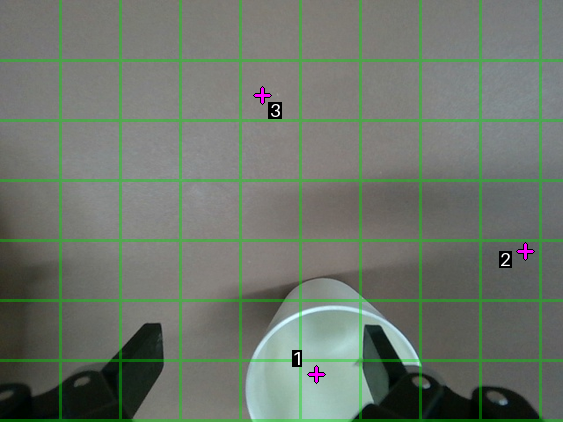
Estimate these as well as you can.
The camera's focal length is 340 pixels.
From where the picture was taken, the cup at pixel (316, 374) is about 20.9 cm away.
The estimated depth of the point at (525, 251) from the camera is 21.9 cm.
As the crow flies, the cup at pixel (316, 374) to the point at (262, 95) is 17.8 cm.
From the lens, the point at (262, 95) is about 21.9 cm away.
